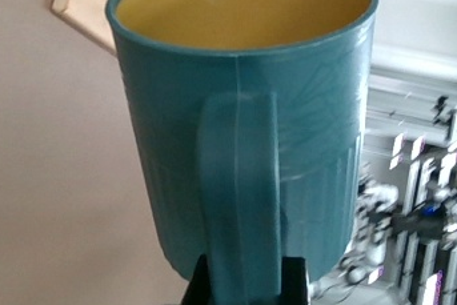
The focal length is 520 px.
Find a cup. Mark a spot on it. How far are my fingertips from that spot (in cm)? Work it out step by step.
Where the fingertips would meet: pixel (251, 284), depth ≈ 16.4 cm
Cup: pixel (245, 51), depth ≈ 12.5 cm
Forward = object depth - fingertip depth = 12.5 - 16.4 = -3.9 cm
Right of the fingertips ≈ 0.1 cm
Down from the fingertips ≈ -7.1 cm
Distance = √(forward² + right² + down²) = √((-3.9)² + 0.1² + (-7.1)²) = 8.1 cm
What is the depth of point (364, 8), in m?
0.162
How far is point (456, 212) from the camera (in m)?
1.133
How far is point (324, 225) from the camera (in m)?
0.161
